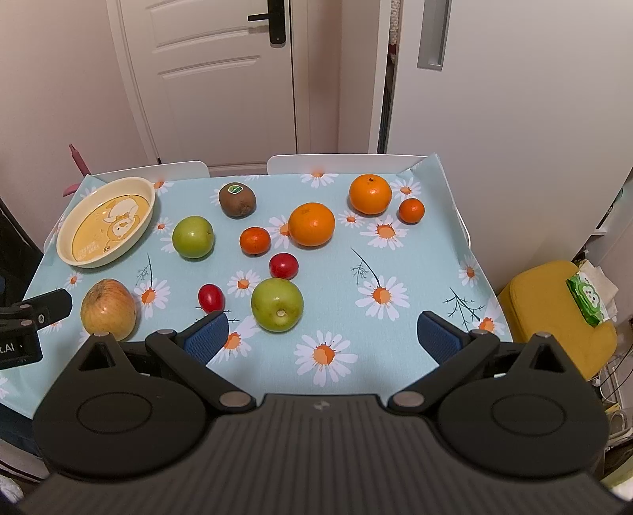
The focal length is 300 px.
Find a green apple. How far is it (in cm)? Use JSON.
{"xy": [275, 301], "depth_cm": 27.7}
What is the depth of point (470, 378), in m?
0.065
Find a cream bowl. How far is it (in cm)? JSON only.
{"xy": [117, 224], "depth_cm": 40.8}
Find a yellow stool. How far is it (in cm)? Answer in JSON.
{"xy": [537, 301], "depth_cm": 66.8}
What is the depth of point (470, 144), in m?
0.518
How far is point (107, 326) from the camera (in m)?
0.247
